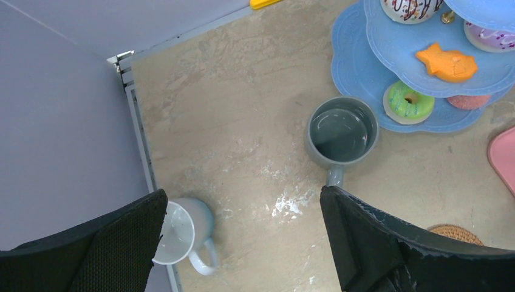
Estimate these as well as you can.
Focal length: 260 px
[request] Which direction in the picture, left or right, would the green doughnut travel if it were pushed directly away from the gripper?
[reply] right
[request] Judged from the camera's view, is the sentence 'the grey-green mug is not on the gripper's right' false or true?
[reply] false
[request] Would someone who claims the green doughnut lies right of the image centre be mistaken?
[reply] no
